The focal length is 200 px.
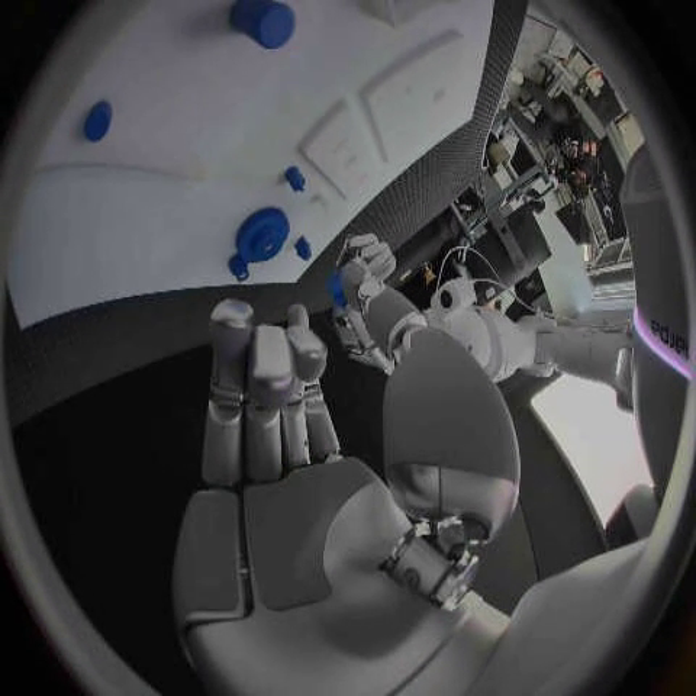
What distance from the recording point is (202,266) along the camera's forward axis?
0.167 m

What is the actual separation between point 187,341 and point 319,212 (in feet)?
0.846

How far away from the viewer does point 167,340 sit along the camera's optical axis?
0.691ft

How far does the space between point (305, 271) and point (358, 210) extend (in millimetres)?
138

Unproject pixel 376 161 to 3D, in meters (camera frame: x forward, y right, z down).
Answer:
(0.193, 0.041, -0.180)

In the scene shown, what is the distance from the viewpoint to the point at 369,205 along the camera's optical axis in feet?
0.941

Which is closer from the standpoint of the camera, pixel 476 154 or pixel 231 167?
pixel 231 167

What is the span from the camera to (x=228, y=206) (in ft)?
0.441

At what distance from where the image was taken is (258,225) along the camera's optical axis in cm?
16.4

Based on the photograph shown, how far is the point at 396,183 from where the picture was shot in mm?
269

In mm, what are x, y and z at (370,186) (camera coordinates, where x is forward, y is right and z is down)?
(237, 39, -181)

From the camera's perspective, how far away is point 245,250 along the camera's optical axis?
0.181 m

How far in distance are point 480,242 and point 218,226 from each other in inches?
54.60

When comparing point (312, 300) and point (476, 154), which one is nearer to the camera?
point (476, 154)

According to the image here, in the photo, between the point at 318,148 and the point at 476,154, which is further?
the point at 476,154

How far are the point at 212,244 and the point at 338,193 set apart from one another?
15.5 cm

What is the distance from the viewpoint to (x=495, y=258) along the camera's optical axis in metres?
0.931

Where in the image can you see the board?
(161, 174)
